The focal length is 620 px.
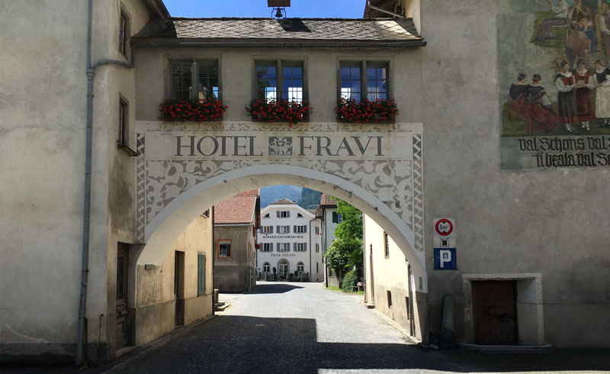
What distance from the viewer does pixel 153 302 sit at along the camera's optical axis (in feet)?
49.0

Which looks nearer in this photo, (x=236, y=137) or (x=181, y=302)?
(x=236, y=137)

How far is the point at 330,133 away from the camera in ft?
44.2

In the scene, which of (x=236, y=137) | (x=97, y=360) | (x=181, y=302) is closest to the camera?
(x=97, y=360)

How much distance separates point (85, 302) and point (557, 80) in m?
10.8

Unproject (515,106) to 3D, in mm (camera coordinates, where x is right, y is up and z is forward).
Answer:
(4646, 1773, 13625)

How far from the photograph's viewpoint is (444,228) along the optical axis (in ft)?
43.5

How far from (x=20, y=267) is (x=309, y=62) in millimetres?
7196

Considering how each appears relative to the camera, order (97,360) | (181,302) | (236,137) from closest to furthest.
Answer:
(97,360) → (236,137) → (181,302)

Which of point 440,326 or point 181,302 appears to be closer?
point 440,326

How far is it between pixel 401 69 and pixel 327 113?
6.29ft

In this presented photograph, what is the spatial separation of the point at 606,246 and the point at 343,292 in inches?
1083

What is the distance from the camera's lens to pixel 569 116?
1355 cm

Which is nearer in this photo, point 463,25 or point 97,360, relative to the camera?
point 97,360

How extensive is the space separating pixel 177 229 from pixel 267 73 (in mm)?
4216

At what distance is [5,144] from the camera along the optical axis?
38.3 ft

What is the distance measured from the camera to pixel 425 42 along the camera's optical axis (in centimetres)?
1338

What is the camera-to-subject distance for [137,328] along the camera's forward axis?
44.0ft

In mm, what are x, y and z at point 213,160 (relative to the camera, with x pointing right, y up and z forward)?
(-1962, 566, 13312)

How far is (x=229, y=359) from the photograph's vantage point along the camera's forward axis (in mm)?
11891

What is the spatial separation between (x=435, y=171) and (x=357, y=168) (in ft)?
5.60

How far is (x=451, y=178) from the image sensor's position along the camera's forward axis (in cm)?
1348

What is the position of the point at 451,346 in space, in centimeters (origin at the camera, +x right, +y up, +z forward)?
(304, -329, 1280)
